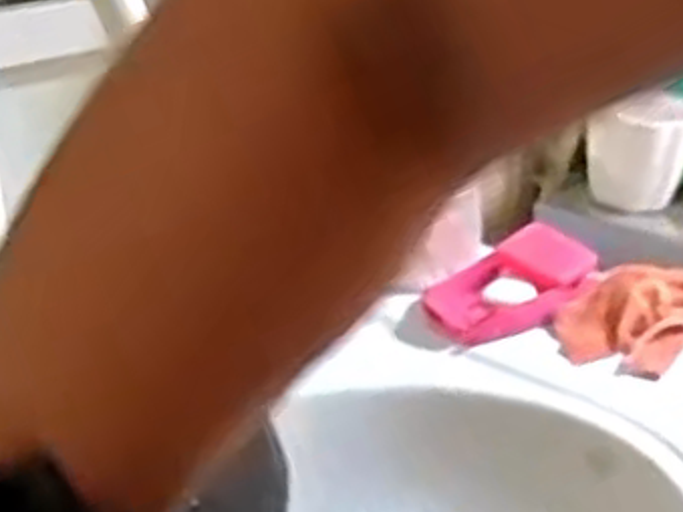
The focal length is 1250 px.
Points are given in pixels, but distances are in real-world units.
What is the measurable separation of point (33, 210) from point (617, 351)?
0.594 metres

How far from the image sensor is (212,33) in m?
0.282

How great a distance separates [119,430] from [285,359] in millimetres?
43

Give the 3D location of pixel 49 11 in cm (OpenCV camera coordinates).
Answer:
(-17.7, -14.8, 75.4)

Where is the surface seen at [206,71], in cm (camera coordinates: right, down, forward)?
(-3.0, -4.1, 28.1)

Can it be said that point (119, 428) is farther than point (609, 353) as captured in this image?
No

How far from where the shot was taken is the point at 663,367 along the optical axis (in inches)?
32.56

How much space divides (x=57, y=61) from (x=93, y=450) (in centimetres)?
53.1

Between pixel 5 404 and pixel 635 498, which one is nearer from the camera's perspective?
pixel 5 404

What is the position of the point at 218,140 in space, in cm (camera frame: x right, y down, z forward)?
(-2.8, -2.6, 28.2)

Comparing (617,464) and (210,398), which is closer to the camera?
(210,398)

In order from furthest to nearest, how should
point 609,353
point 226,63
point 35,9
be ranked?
point 609,353
point 35,9
point 226,63

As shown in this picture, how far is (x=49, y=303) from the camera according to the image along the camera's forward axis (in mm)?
296

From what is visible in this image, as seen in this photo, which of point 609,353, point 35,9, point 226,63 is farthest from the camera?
point 609,353

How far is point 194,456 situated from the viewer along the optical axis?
301mm

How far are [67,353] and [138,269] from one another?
0.027 metres

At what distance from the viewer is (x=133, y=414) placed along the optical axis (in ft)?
0.955

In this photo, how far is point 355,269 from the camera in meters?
0.300

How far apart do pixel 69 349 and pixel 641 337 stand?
0.614 meters

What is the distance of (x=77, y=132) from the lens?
12.03 inches

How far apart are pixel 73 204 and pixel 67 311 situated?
26 mm

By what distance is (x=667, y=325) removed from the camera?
851mm

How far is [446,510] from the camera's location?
0.803 metres
